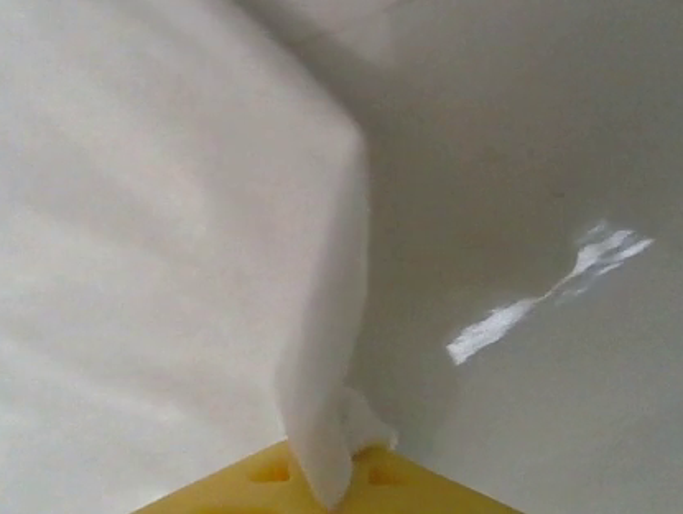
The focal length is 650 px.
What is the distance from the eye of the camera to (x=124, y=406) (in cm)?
14.1

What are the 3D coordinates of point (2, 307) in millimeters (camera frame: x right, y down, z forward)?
(-72, 11, 135)

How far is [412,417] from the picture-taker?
0.122 metres

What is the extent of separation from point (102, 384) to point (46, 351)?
0.55 inches

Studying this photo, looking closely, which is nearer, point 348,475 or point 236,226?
point 348,475

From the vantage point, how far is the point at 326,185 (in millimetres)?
100

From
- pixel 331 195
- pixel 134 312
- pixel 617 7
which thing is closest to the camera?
pixel 617 7

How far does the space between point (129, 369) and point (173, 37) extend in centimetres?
7.2

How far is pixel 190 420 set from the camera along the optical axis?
138 millimetres

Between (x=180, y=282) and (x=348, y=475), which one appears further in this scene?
(x=180, y=282)

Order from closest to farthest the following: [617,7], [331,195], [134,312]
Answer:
[617,7]
[331,195]
[134,312]

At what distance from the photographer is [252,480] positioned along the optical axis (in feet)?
0.260

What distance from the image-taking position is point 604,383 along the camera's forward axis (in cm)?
10.8

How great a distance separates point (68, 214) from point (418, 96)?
6.9 cm

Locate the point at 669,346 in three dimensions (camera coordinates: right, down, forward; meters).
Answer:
(0.051, 0.014, 0.101)

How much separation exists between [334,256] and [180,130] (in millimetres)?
32

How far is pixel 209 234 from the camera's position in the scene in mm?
110

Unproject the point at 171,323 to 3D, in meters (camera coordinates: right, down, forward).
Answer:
(-0.033, 0.013, 0.124)

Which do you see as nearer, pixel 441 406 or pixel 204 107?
pixel 204 107

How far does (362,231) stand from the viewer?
0.339 ft

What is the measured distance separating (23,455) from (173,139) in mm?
105

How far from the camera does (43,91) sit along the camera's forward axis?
106mm
